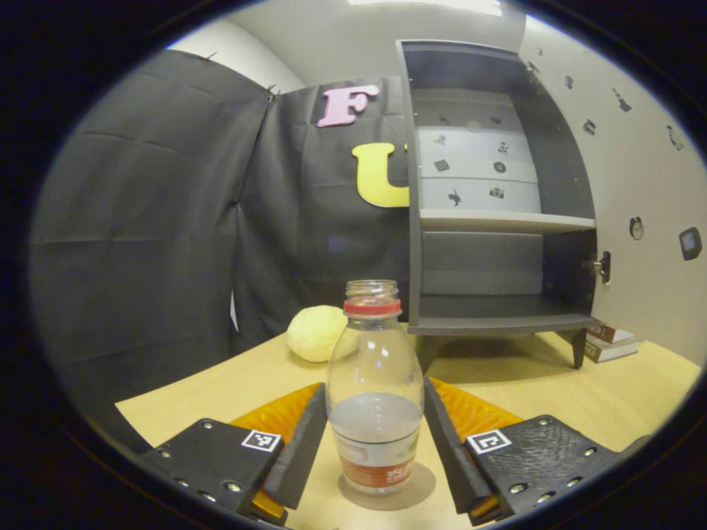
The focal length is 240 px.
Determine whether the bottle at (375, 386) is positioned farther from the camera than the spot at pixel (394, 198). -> no
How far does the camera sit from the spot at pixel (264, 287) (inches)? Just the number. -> 35.3
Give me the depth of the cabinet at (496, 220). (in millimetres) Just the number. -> 326
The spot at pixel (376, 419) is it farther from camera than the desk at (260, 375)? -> no
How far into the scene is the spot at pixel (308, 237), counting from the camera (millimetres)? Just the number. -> 841
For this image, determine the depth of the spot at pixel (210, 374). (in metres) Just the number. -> 0.372
